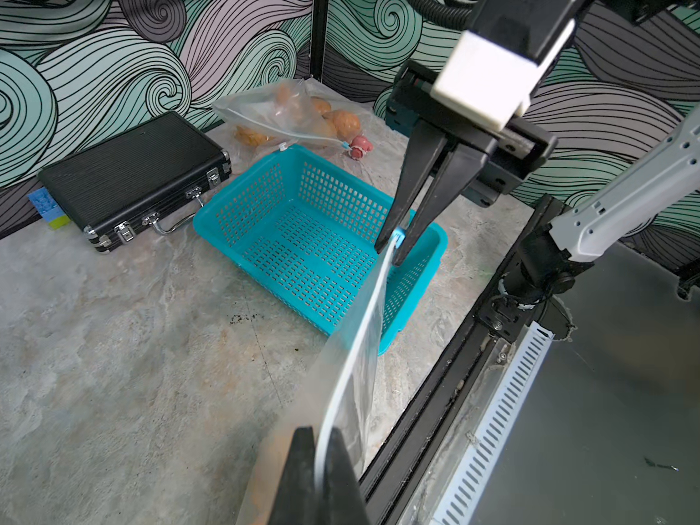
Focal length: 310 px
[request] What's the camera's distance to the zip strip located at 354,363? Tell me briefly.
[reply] 9.4 cm from the camera.
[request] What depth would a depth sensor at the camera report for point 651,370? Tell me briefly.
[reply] About 59.2 cm.
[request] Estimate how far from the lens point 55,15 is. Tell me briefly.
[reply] Roughly 43.4 cm.
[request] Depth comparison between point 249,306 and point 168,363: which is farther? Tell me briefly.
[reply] Probably point 249,306.
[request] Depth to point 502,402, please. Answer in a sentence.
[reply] The depth is 50.9 cm.
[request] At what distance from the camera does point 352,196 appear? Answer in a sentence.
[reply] The depth is 57.5 cm.
